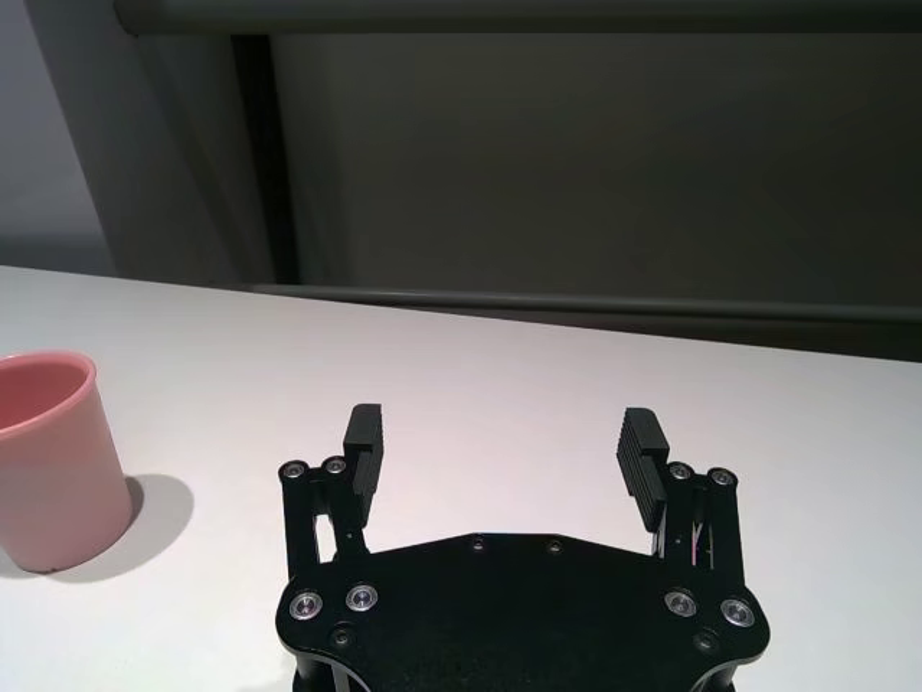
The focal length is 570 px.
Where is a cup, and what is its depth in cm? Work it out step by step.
Pixel: (65, 500)
Opposite edges: (65, 352), (65, 568)
Apparent size = 568 - 352 = 216 px
True size: about 9.9 cm
Depth = focal length * true size / apparent size = 570 * 9.9 / 216 = 26.1 cm
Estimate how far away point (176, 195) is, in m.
0.725
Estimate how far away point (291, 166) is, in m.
0.920
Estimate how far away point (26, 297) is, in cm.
50.8
